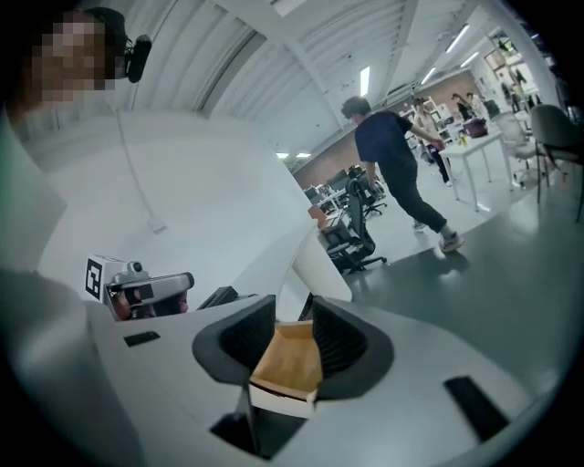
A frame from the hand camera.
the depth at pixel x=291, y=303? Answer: Around 115.4 centimeters.
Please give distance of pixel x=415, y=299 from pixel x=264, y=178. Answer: Around 184.0 centimeters.
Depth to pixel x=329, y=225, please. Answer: Around 180.4 centimeters.
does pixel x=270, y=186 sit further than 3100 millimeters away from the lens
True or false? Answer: False.
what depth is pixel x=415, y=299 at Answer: Around 66.3 centimeters.
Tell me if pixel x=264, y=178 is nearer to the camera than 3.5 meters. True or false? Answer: True.
